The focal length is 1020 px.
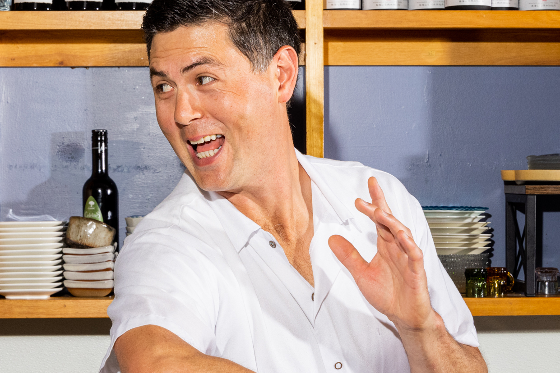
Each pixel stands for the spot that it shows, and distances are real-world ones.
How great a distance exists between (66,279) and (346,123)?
0.72 m

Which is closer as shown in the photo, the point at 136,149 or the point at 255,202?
the point at 255,202

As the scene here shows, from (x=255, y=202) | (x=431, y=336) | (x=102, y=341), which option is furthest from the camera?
(x=102, y=341)

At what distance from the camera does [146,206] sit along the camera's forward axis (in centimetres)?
229

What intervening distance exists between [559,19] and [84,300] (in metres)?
1.10

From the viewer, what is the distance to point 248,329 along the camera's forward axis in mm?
1496

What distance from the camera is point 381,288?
1305 mm

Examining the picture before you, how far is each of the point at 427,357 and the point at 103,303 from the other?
835mm

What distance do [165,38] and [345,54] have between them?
2.70 feet

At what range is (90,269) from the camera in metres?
2.03

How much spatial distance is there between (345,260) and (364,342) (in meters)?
0.29

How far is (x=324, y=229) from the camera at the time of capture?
1582 mm

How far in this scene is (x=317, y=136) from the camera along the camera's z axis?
80.5 inches

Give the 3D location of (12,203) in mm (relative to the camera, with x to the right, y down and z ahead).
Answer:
(-601, 38, 2286)

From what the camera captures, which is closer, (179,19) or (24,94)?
(179,19)

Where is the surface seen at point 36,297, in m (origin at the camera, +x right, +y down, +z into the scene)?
(-0.48, 0.22, 2.02)

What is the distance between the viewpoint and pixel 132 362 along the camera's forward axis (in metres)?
1.26

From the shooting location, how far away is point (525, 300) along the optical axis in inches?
79.8

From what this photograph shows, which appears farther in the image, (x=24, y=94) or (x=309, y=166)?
(x=24, y=94)

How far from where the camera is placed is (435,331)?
4.44 feet

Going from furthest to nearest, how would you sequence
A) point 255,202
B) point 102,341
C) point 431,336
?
point 102,341 → point 255,202 → point 431,336

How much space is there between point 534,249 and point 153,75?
3.11 ft

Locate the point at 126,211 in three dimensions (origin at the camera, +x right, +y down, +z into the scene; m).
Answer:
(-0.35, 0.06, 2.29)
